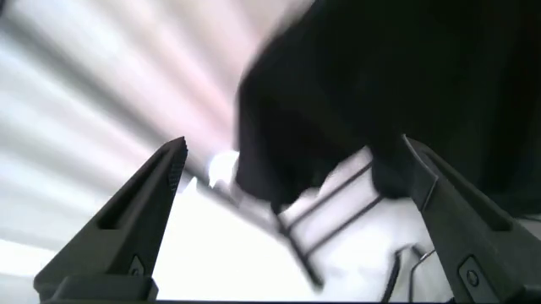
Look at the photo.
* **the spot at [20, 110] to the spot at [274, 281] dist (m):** 1.16
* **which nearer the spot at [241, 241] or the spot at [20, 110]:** spot at [20, 110]
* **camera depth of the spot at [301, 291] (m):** 1.08
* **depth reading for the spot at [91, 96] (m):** 1.07
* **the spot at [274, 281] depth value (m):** 1.14
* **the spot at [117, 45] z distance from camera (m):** 1.00
